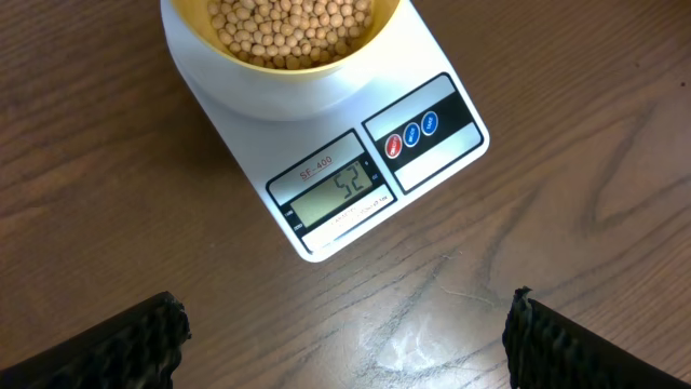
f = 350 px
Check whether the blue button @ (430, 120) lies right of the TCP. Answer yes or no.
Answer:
yes
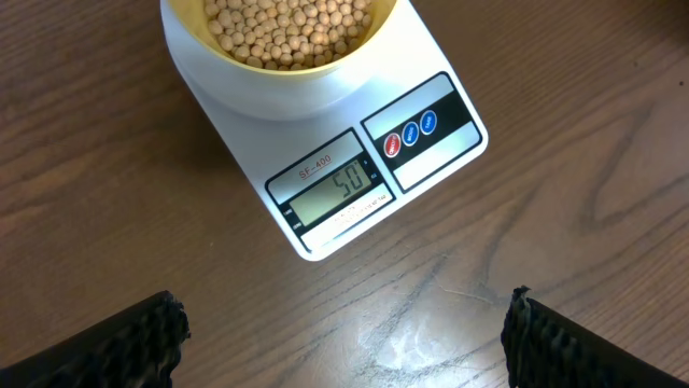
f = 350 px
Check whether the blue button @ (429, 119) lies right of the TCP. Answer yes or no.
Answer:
yes
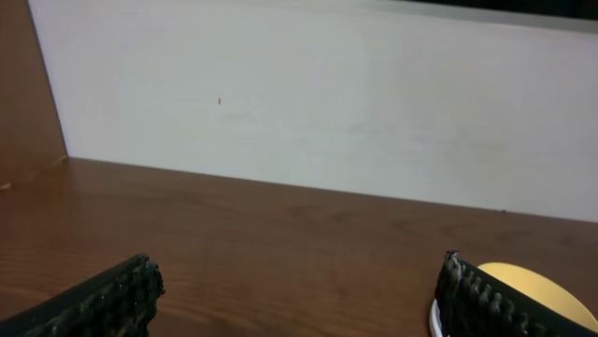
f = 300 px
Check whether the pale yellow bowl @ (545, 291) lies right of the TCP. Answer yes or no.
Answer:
yes
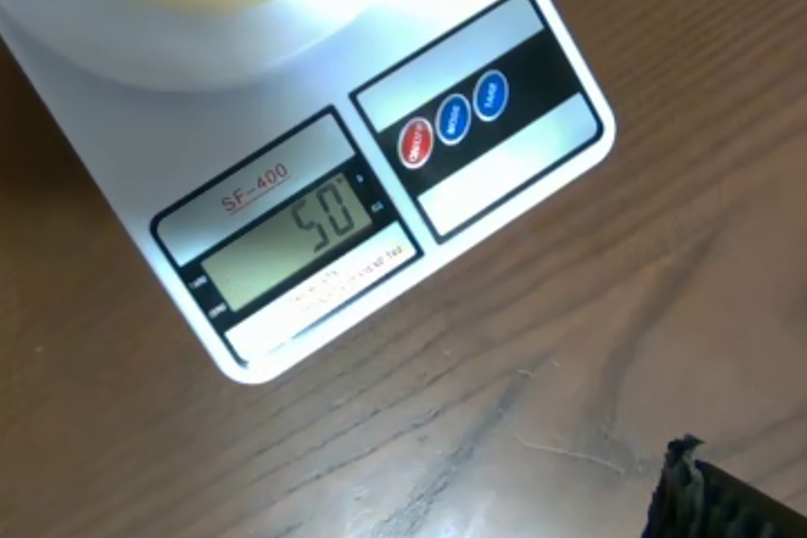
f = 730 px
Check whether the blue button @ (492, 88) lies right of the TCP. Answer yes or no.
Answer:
yes
